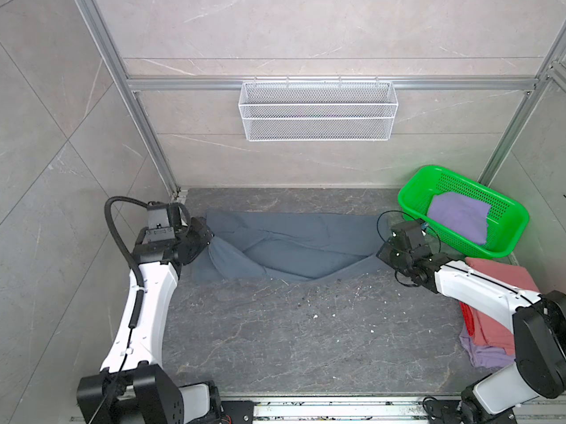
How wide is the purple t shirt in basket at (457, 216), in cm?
19.2
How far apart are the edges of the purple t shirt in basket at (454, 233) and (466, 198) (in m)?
0.15
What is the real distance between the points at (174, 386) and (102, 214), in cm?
32.7
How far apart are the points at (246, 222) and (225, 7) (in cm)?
62.8
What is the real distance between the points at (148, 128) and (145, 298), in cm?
73.9
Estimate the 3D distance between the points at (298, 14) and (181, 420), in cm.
87.6
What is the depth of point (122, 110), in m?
0.96
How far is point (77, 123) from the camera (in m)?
0.77
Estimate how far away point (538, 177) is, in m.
0.97
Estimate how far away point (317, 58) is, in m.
0.89
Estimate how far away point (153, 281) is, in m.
0.51
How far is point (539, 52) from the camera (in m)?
0.88
